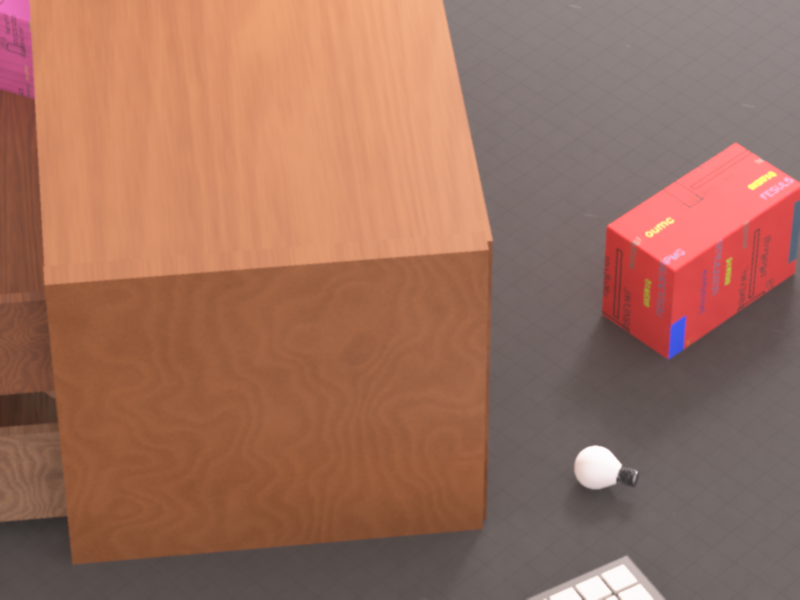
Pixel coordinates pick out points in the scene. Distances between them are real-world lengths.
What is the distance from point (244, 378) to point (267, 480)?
0.294 feet

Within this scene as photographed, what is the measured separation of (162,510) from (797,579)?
400 mm

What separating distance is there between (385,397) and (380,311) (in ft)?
0.235

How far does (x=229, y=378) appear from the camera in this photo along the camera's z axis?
1.989 metres

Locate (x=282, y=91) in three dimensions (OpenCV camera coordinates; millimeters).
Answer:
(-73, -130, 2055)

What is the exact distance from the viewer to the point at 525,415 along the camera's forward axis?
218.0 centimetres

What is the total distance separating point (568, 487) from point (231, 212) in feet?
1.036

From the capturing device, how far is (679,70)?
2.451 metres

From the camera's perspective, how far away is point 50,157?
2008mm

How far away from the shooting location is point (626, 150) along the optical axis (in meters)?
2.382

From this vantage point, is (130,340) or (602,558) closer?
(130,340)

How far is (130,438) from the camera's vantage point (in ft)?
6.604

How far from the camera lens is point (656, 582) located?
206.8cm

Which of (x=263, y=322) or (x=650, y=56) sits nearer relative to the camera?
(x=263, y=322)

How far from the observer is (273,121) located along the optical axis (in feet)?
6.671

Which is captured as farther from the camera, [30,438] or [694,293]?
[694,293]

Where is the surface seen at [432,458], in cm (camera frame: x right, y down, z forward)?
(2.0, 9.9, 205.5)

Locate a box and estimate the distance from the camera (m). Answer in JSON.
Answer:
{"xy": [701, 250], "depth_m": 2.180}
